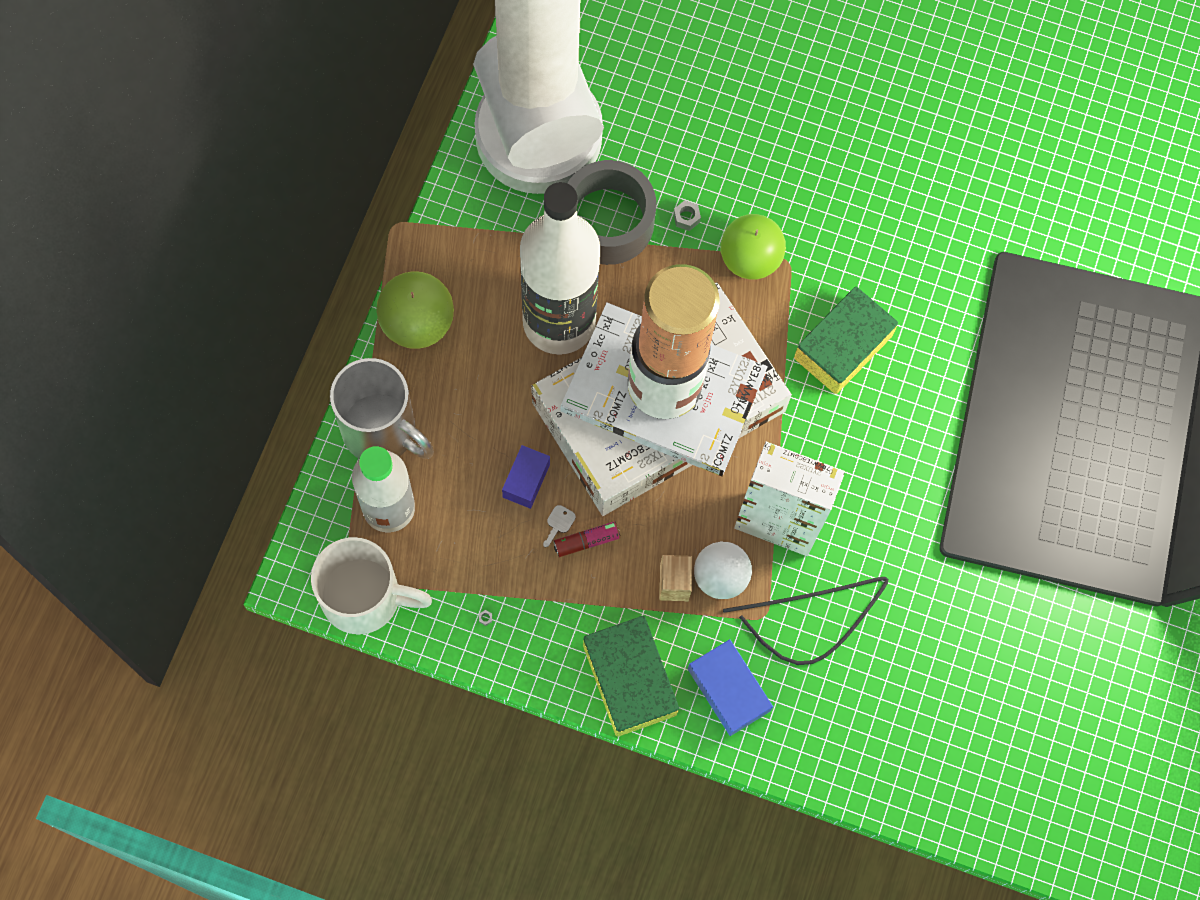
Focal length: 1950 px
Question: closer to camera: pixel (947, 518) or pixel (280, 83)?
Answer: Pixel (947, 518).

Question: closer to camera: the block at (526, 476) or pixel (438, 124)?
Answer: The block at (526, 476).

Question: Can you measure the ball at (722, 570) to the bottle at (559, 274)?
Answer: 0.3 m.

Question: Can you tell how far the ball at (722, 570) is from the camera?
Answer: 1.9 m.

Question: Find the distance between pixel (947, 518) and pixel (674, 356).
Answer: 0.4 m.

Question: Can you tell how far the bottle at (559, 274) is from the camera?
Answer: 1.8 m.

